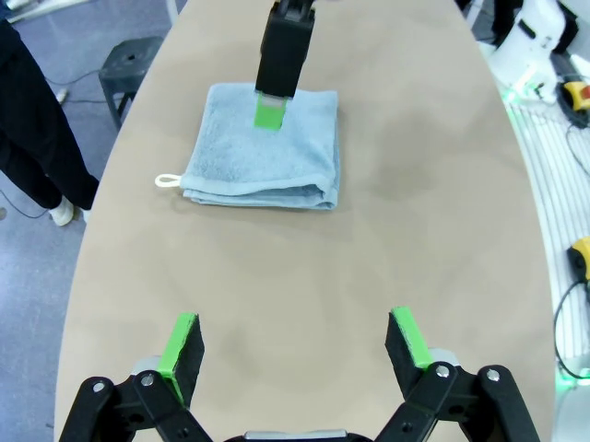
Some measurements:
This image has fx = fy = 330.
Question: What's the depth of the towel at x=260, y=148 in this frame, in mm? Tell me briefly.
Answer: Roughly 399 millimetres.

Question: How far into the scene is the point at x=447, y=52, counting from the camera, in mm? Tell me briefly.
Answer: Around 512 millimetres.

Question: Checking: how far is the point at x=255, y=193 from my camera right now, in mm? Answer in a sentence.
Answer: It's about 374 millimetres away.

Question: Can you tell how much farther the camera is from the point at x=554, y=229 than from the point at x=246, y=265, in mm? Tell me briefly.
Answer: 191 millimetres behind.

Question: How far from the camera would you say the point at x=415, y=347 is, in mm? Tell me briefly.
Answer: Estimated at 104 millimetres.

Question: What's the length of the vector from the point at x=554, y=229 to the point at x=426, y=152, in mm? Answer in a sentence.
Answer: My estimate is 391 millimetres.

Question: Distance of the point at x=426, y=152 from the lens, in mm? Answer in a sentence.
Answer: That's 414 millimetres.

Question: Looking at this photo, what's the depth of the point at x=557, y=395, in mm? Answer in a sentence.
Answer: I'd estimate 405 millimetres.

